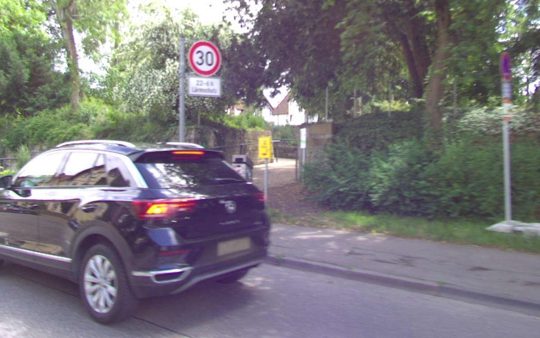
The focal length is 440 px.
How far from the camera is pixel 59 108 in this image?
66.4ft

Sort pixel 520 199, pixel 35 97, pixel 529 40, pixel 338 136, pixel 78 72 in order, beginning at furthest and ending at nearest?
pixel 35 97
pixel 78 72
pixel 338 136
pixel 529 40
pixel 520 199

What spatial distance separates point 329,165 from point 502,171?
3737 mm

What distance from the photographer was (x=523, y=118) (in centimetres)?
963

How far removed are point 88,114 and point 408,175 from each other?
1396cm

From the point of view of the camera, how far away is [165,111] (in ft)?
50.7

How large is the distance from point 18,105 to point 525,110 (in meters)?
19.9

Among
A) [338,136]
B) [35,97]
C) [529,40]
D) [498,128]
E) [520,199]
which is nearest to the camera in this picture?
[520,199]

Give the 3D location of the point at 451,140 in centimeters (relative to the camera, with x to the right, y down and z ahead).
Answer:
(328, -52, 814)

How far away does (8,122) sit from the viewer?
851 inches

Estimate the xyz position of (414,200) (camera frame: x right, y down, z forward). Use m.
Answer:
(2.57, 0.54, 8.07)

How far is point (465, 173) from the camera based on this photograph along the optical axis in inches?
308

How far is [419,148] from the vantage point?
8.28 m

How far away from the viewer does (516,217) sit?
6.64 m

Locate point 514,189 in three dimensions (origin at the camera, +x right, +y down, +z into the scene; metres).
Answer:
(3.88, 0.31, 7.23)

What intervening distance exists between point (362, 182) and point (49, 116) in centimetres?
1551

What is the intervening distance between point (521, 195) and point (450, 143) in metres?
1.39

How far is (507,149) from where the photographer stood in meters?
7.97

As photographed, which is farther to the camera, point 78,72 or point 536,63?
point 78,72

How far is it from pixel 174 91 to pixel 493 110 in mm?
9070

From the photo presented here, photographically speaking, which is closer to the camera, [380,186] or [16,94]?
[380,186]

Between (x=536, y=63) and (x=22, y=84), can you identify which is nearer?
(x=536, y=63)

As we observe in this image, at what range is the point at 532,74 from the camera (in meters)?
7.91
